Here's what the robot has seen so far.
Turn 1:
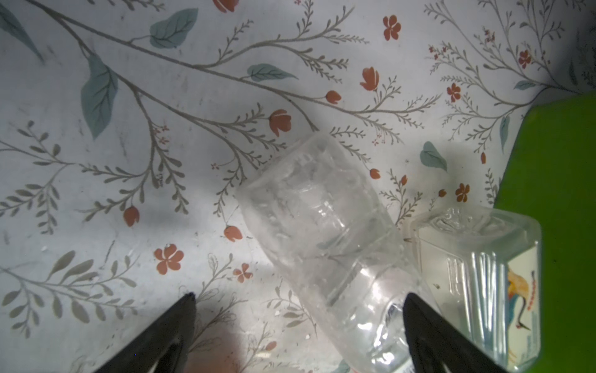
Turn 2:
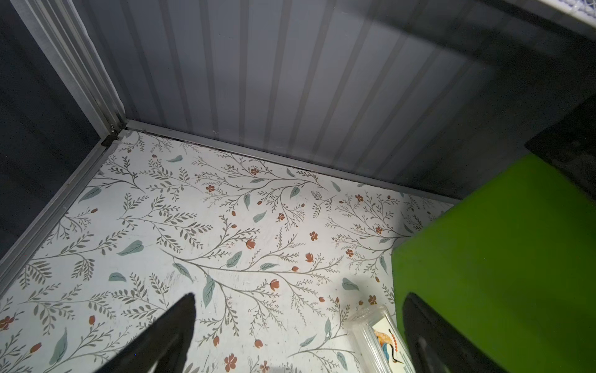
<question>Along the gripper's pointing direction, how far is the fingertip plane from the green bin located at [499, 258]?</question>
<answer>10.1cm.</answer>
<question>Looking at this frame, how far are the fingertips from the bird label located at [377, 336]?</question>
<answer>25.1cm.</answer>
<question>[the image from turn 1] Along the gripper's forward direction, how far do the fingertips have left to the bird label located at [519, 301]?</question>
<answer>1.9cm.</answer>
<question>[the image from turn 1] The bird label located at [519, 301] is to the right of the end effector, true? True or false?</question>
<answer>True.</answer>
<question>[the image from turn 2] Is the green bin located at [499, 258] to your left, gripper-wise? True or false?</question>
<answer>False.</answer>
